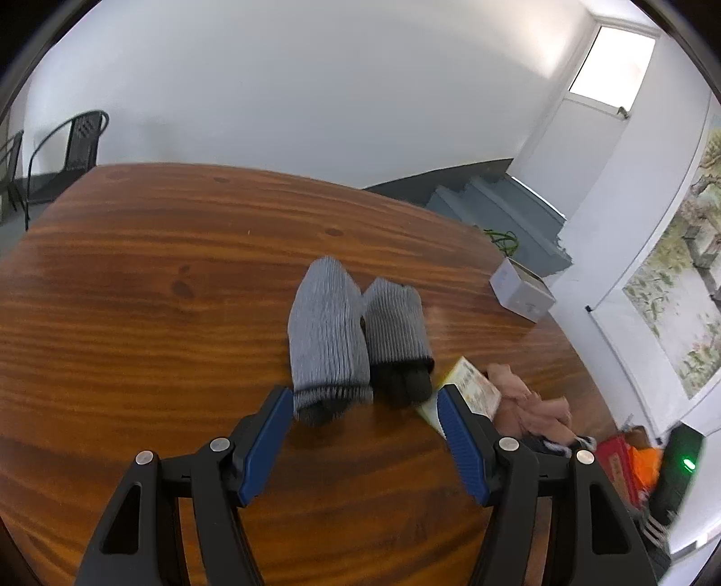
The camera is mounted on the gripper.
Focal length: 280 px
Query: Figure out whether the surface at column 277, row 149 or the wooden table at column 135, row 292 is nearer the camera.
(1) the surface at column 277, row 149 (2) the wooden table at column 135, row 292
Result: 2
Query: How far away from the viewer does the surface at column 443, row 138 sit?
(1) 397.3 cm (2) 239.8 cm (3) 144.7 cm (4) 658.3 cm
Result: 3
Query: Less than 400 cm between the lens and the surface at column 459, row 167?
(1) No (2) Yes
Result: 2
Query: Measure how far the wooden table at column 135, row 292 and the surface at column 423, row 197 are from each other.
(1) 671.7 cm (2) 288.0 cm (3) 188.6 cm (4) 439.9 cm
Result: 3
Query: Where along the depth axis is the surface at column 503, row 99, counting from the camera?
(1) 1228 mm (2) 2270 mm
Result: 1
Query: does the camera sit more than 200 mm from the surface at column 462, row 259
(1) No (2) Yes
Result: 2
